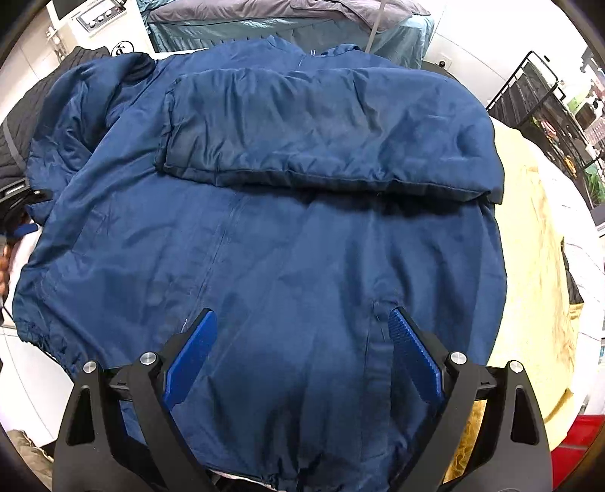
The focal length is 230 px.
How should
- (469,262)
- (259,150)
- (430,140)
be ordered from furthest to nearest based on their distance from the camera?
(259,150) → (430,140) → (469,262)

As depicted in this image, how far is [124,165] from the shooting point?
23.0 cm

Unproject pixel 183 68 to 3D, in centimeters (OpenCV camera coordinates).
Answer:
(-20.7, -31.1, 28.2)

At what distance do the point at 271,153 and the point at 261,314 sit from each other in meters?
0.163

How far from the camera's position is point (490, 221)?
162 mm

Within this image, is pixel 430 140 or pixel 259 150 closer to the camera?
pixel 430 140

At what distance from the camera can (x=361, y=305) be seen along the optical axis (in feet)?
0.670

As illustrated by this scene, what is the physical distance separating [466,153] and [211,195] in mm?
270

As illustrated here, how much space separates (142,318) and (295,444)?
192 millimetres

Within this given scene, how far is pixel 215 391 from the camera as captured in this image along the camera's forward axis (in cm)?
17.5

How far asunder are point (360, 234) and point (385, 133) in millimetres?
119

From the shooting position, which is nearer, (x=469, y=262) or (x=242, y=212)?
(x=469, y=262)

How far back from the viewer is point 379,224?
22.1 cm

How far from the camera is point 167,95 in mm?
218

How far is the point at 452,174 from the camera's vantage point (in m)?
0.165

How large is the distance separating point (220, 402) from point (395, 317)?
17.6cm

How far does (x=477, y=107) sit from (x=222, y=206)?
1.102ft

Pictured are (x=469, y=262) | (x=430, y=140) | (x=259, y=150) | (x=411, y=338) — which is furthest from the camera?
(x=259, y=150)

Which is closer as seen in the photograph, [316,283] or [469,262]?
[469,262]

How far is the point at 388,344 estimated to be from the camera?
0.185m

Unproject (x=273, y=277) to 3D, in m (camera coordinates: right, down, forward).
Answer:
(-0.027, 0.030, 0.219)

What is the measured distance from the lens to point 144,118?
9.28 inches

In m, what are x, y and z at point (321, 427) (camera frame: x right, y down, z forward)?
(0.016, 0.154, 0.156)
